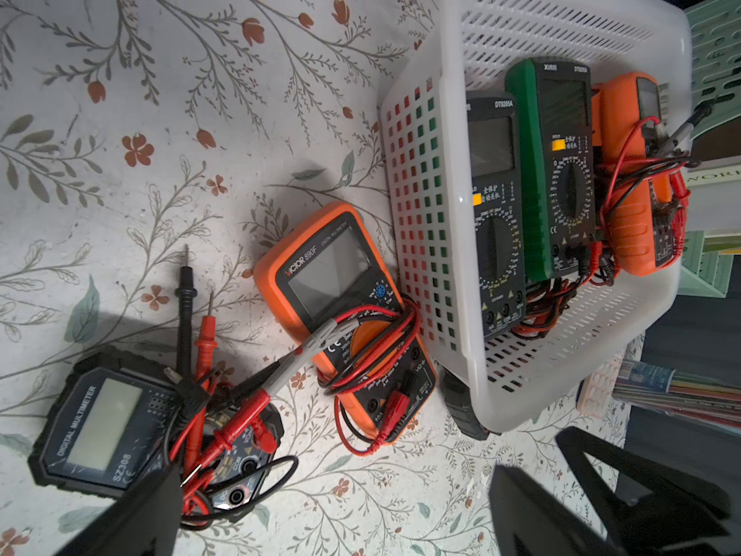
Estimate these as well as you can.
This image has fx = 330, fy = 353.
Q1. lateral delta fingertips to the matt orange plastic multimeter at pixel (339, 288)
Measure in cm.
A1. 0.6 cm to the right.

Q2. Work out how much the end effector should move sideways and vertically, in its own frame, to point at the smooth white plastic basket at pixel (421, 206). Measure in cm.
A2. 6.3 cm to the right / 3.6 cm up.

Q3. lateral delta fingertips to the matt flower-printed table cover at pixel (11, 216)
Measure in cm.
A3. 15.8 cm to the left.

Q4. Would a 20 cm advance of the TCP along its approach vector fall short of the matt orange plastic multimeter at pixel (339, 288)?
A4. No.

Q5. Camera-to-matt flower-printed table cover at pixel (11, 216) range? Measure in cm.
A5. ~16.4 cm.

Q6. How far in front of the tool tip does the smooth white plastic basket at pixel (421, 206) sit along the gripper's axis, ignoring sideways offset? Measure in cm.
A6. ~16.9 cm.

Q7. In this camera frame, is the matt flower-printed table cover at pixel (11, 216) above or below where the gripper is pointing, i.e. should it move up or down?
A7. Up.

